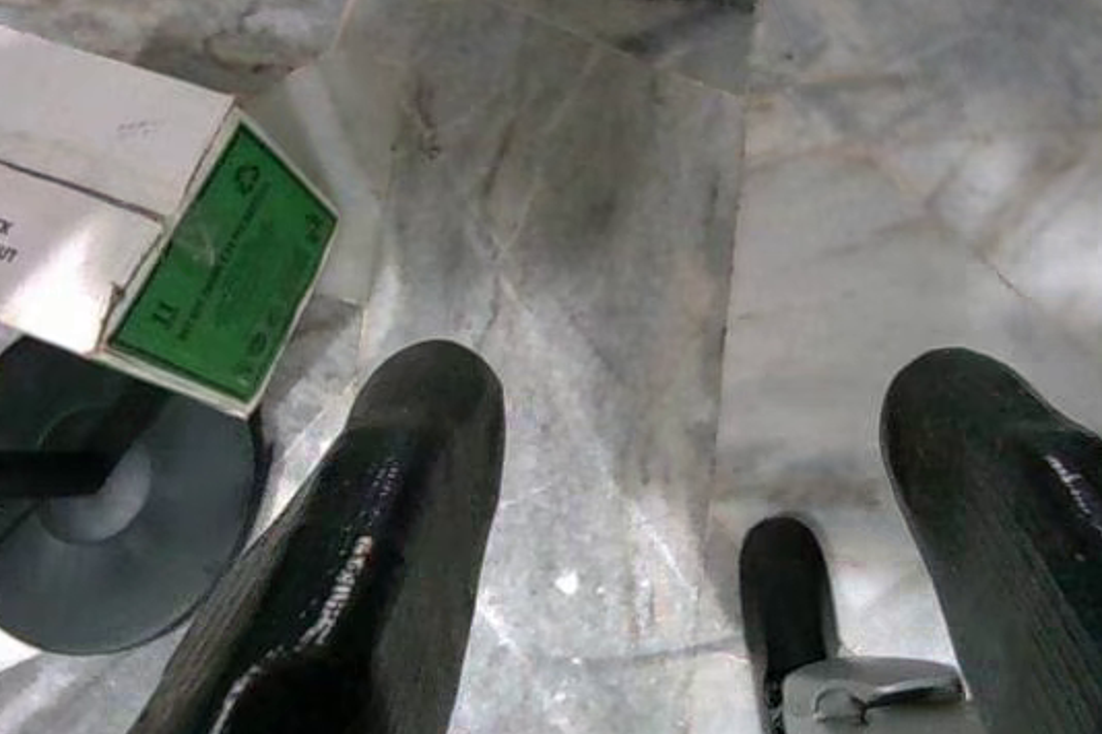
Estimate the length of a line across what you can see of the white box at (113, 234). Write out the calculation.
Physical size ~ 21.1 cm
Edges: (69, 350), (173, 80)
Size in the image = sqrt((173 - 69)**2 + (350 - 80)**2) = 289 px
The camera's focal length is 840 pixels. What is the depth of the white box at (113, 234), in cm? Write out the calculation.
Distance = focal length * physical size / size in the image = 840 * 21.1 / 289 = 61.3 cm
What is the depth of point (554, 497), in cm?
69.8
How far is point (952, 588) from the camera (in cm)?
8.7
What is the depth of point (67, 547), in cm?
71.8
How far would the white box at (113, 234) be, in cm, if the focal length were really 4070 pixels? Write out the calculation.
Distance = focal length * physical size / size in the image = 4070 * 21.1 / 289 = 297.2 cm
